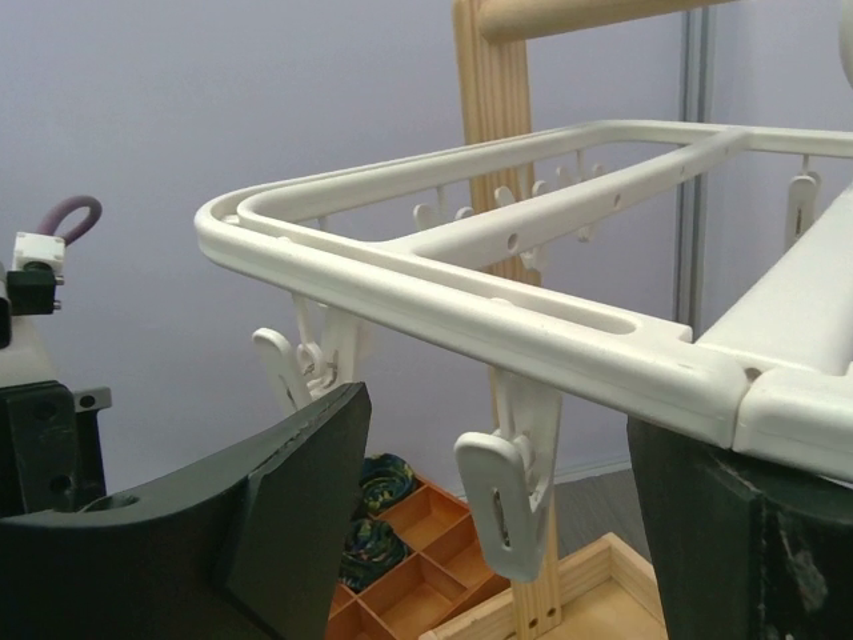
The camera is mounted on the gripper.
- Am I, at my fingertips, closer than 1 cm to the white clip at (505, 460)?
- No.
